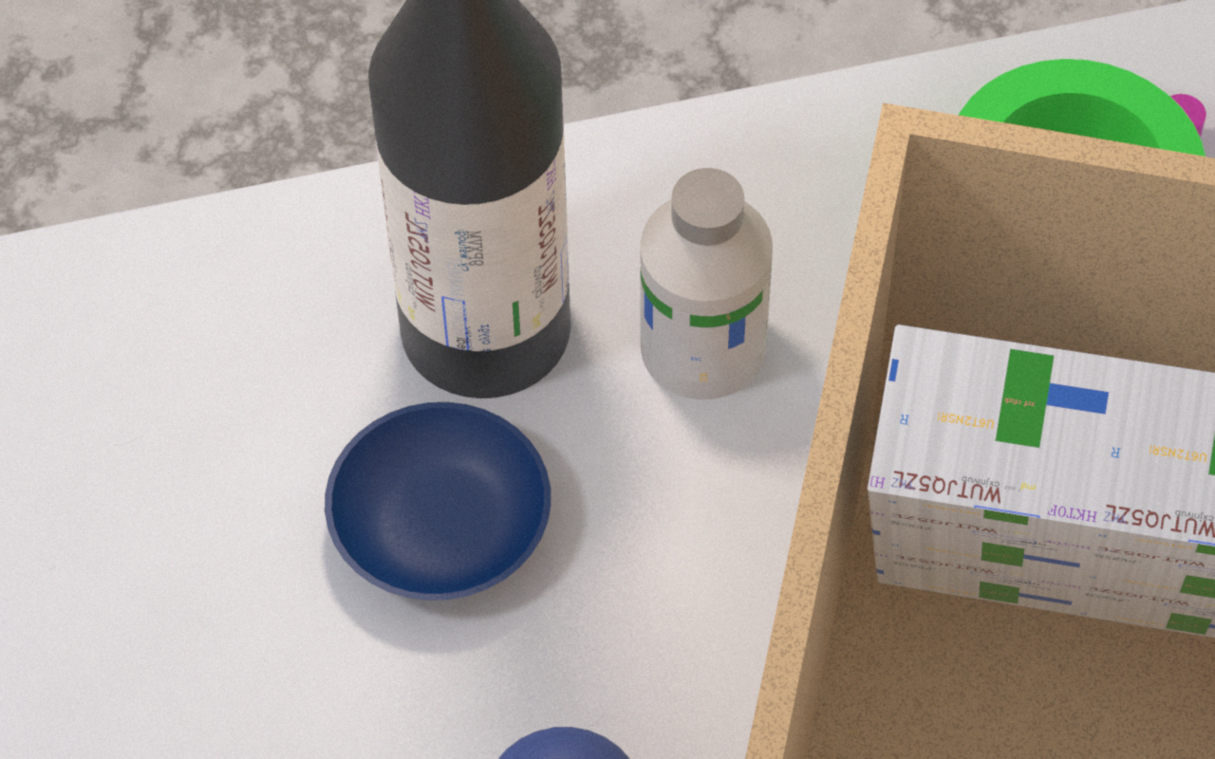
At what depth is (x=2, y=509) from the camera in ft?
4.321

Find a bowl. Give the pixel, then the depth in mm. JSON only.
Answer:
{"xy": [438, 501], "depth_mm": 1312}

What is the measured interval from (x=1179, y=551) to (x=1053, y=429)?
62 mm

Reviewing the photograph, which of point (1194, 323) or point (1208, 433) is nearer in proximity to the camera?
point (1208, 433)

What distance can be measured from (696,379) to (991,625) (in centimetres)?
16.6

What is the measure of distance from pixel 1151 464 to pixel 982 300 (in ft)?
0.576

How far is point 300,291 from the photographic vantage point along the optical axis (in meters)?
1.373

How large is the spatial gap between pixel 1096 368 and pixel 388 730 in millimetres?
352

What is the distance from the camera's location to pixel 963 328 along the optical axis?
1250mm

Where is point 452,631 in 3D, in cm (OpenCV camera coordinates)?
(-6.5, 10.6, 128.5)

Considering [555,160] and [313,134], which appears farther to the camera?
[313,134]

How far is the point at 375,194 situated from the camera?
1.400 meters

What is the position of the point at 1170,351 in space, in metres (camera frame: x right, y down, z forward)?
(0.226, -0.011, 1.231)

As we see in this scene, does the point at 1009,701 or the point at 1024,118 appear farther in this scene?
the point at 1024,118

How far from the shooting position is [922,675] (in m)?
1.269

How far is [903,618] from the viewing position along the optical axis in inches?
50.50

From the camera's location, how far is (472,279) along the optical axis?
126.1 cm

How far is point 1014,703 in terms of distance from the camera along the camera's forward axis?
4.140 feet
